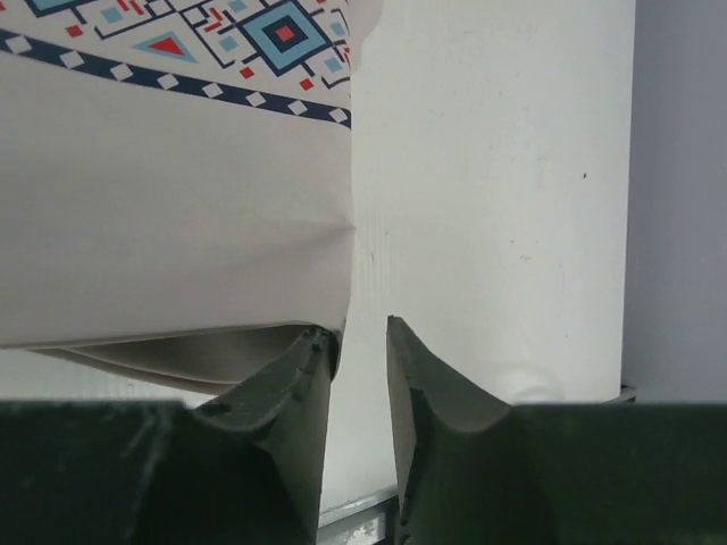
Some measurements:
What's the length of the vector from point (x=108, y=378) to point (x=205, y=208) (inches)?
About 4 in.
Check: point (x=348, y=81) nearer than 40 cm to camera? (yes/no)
Yes.
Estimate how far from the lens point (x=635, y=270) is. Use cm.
About 54 cm.
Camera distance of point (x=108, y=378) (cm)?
About 21 cm.
